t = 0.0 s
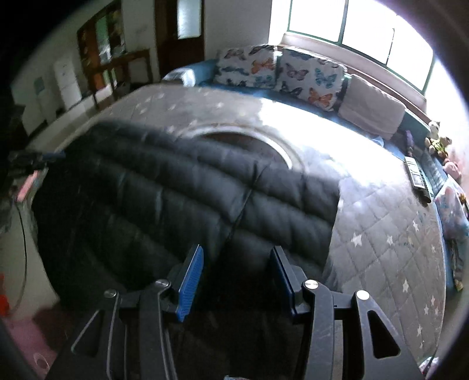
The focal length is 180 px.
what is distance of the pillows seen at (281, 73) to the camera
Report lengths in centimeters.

132.9 cm

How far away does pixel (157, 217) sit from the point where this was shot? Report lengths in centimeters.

13.5 cm

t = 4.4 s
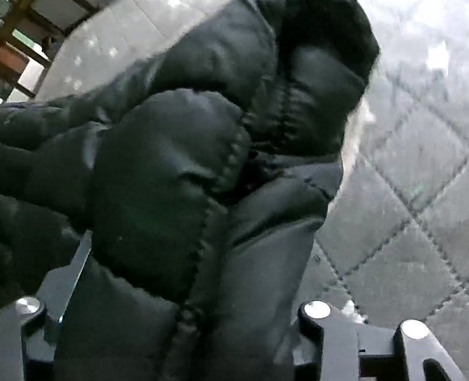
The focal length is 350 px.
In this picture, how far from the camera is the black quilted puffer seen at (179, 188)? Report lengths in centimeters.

9.6 cm

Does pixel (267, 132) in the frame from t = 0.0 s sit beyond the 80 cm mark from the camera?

nope

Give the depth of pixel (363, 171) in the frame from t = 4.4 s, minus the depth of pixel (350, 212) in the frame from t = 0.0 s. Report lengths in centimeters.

-6.7 cm

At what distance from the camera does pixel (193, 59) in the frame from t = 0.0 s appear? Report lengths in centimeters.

183.0 cm

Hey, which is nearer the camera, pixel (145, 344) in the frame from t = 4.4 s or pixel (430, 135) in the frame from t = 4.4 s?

pixel (145, 344) in the frame from t = 4.4 s

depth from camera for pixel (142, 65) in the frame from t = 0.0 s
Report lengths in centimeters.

202.0 cm

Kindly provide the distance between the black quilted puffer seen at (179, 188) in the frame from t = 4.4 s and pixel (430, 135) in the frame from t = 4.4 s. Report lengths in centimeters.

15.6 cm

